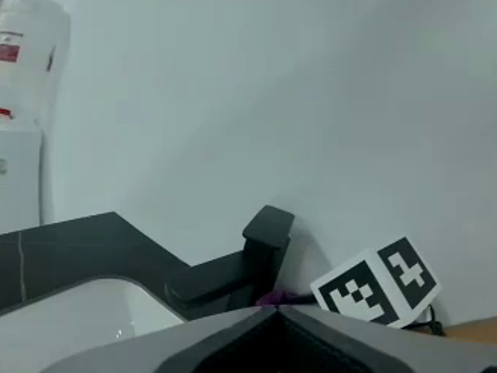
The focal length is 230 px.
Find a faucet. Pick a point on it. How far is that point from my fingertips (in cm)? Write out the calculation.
Where the fingertips would meet: pixel (290, 301), depth ≈ 11.0 cm
Faucet: pixel (241, 276), depth ≈ 24.2 cm
Ahead = object depth − fingertip depth = 24.2 − 11.0 = 13.2 cm
Right of the fingertips ≈ -4.5 cm
Down from the fingertips ≈ 3.4 cm
Distance = √(ahead² + right² + down²) = √(13.2² + (-4.5)² + 3.4²) = 14.4 cm
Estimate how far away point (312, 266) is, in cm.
32.3
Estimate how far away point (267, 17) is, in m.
0.300
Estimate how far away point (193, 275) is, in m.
0.220
